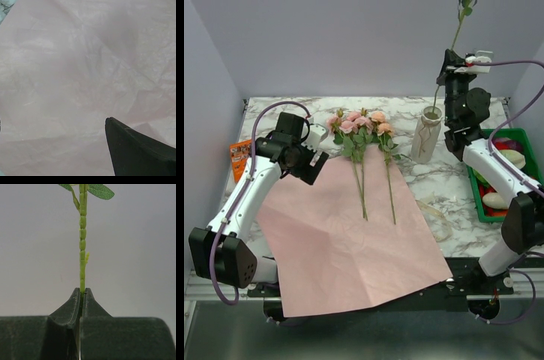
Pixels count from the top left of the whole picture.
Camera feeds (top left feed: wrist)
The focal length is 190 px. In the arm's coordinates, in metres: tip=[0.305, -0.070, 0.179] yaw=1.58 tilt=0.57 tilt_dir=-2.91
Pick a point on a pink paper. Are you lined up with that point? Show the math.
Pink paper: pixel (87, 65)
Where the gripper would land: (69, 77)
Error right in the picture: about 0.027 m
Error up in the picture: about 0.019 m
Picture right, in the arm's axes = (cos(yaw), sin(yaw)) = (cos(1.58), sin(1.58)) = (-0.009, 1.000)
Picture up, in the arm's axes = (-sin(yaw), cos(yaw)) = (-1.000, -0.009)
Move = error right * picture right + error up * picture up = 0.027 * (-0.009, 1.000) + 0.019 * (-1.000, -0.009) = (-0.019, 0.027) m
Target = tip + move = (0.305, -0.070) + (-0.019, 0.027) = (0.286, -0.043) m
Distance to move = sqrt((-0.019)^2 + 0.027^2) = 0.033 m
Lined up (within 0.02 m)? 0.033 >= 0.02, so no
